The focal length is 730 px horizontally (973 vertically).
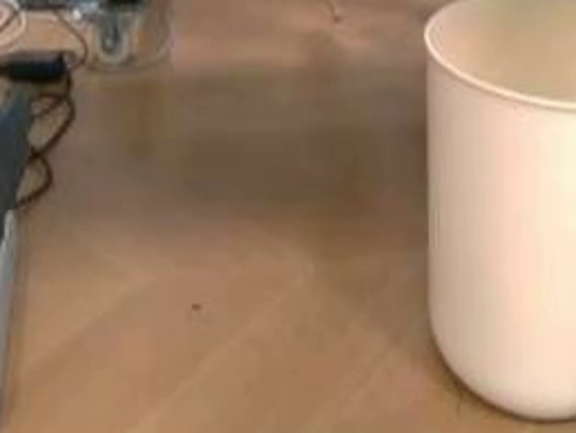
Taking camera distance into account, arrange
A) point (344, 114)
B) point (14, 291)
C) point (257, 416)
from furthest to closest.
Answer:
point (344, 114) > point (14, 291) > point (257, 416)

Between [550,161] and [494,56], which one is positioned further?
[494,56]

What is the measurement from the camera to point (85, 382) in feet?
2.42

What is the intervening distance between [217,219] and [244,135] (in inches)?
7.60

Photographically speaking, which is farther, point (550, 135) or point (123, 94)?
point (123, 94)

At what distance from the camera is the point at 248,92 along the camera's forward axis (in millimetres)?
1230

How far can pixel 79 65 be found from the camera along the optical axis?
1317 millimetres

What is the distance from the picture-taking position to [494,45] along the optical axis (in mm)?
730

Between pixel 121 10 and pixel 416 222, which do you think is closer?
pixel 416 222

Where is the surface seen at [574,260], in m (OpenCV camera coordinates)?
(0.232, 0.025, 0.600)

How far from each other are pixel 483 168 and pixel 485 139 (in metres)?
0.02

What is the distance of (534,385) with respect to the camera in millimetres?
658

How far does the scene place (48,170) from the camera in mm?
1041

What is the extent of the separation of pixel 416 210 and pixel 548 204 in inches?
14.54

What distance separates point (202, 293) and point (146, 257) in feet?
0.31

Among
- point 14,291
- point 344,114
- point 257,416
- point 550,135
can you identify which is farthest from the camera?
point 344,114

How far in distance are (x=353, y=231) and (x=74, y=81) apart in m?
0.61

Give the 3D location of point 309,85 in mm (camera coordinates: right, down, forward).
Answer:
(37, -171, 1245)

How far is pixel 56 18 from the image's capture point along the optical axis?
59.08 inches

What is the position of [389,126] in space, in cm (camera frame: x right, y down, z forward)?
(15.8, -10.7, 112.9)

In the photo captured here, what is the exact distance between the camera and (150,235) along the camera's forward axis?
920 mm

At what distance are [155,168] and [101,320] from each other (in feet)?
0.91

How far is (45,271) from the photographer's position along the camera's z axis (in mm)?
870
